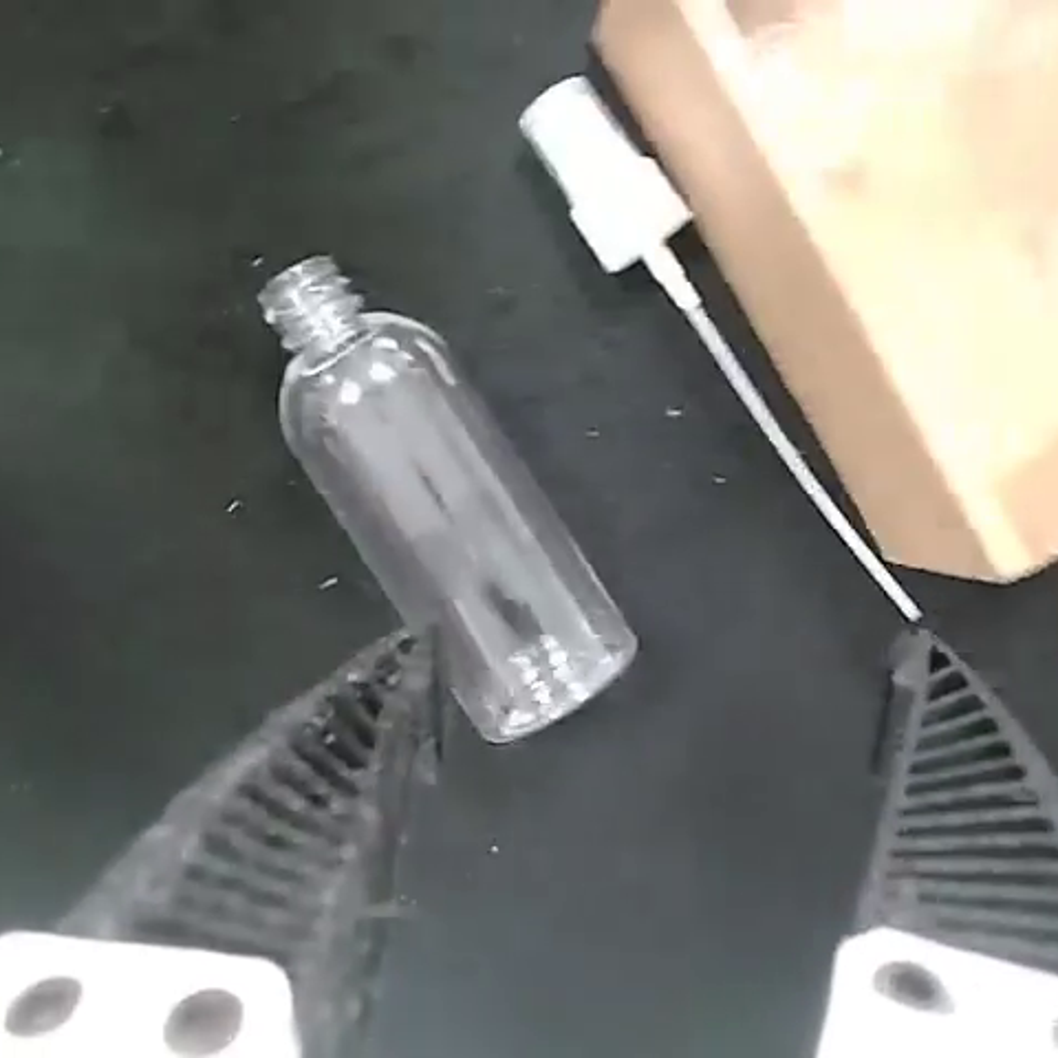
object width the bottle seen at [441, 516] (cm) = 4.1
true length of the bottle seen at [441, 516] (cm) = 11.4
